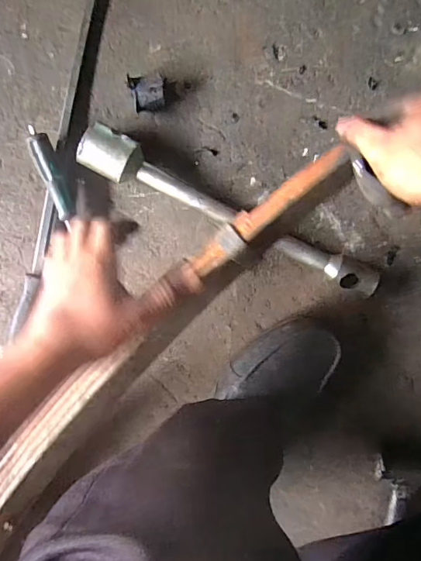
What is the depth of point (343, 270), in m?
0.54
